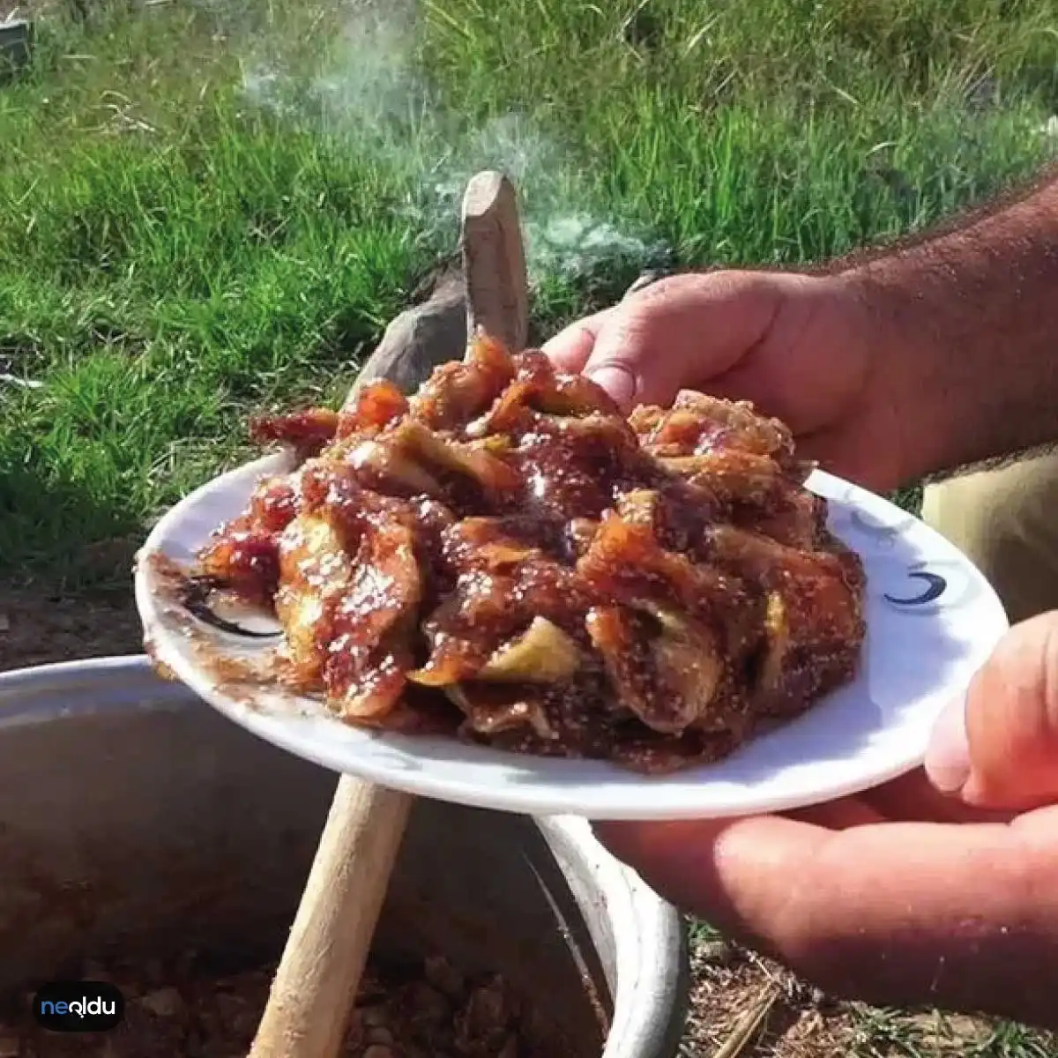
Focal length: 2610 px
Find the depth of the white ceramic plate.
(a) 57.2 cm
(b) 114.4 cm
Answer:
a
I'm trying to tell which is farther from the camera, the wooden stick @ <495, 261> or the pile of cooked food @ <547, 568>.
(a) the wooden stick
(b) the pile of cooked food
Answer:
a
Is the spot at <60, 437> nearer than 76 cm to the camera or not?
(a) No
(b) Yes
Answer:
a
Report the depth value at the spot at <225, 432>.
(a) 130.8 cm
(b) 232.1 cm
Answer:
a
What is the Euclidean distance between the pile of cooked food @ <547, 568> and the white ceramic plate @ <757, 778>?
(a) 21.2 cm
(b) 12.0 cm
(c) 3.9 cm
(d) 6.8 cm
Answer:
d
What is the distance between the camera and the spot at <894, 400>?
(a) 156.3 cm
(b) 294.8 cm
(c) 556.0 cm
(d) 82.8 cm
Answer:
d
Compute the depth of the spot at <551, 796> in camera coordinates.
(a) 462.5 cm
(b) 55.6 cm
(c) 112.7 cm
(d) 228.3 cm
Answer:
b
